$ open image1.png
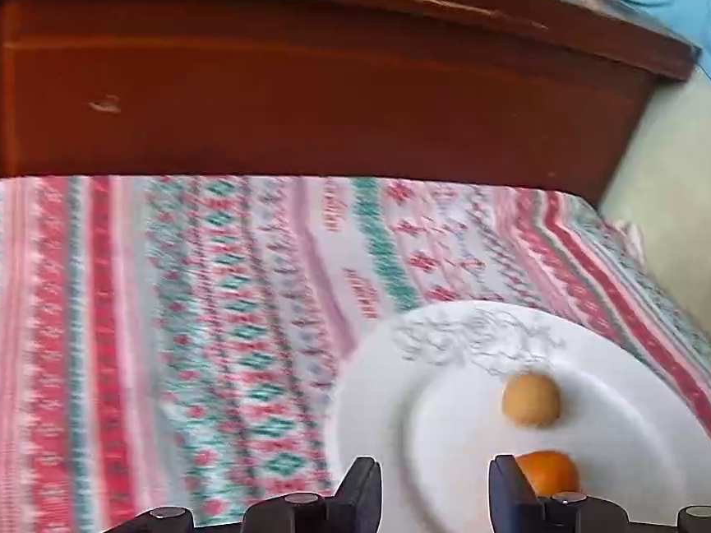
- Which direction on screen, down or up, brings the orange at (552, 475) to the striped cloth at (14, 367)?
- Up
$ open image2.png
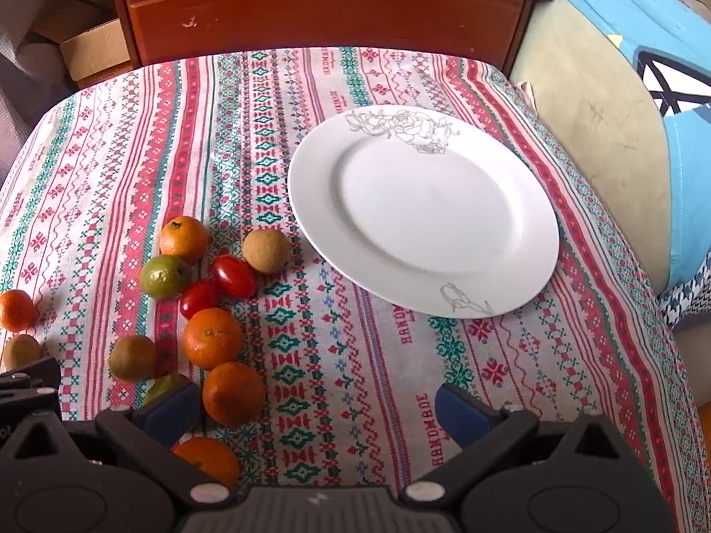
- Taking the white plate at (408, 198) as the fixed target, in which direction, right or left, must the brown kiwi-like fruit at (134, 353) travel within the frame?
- Right
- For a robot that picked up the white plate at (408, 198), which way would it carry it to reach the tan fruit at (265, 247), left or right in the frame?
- Left
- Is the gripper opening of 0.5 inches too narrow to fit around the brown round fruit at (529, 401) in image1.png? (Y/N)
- Y
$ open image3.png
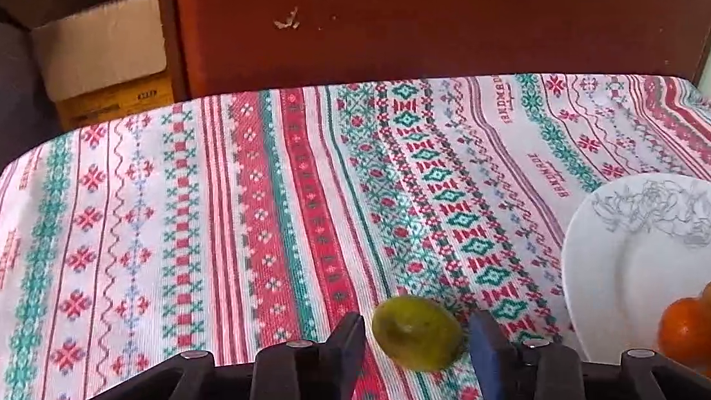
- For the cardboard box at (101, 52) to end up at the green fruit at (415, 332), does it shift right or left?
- Right
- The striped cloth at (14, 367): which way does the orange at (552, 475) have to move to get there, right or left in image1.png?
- Left
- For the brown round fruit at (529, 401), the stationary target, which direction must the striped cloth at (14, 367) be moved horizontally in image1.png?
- Right
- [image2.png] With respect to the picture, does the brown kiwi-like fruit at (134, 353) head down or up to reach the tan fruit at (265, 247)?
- Up
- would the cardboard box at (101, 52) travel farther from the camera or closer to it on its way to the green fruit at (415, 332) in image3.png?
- Closer
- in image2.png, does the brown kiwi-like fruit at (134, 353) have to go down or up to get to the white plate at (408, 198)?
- Up
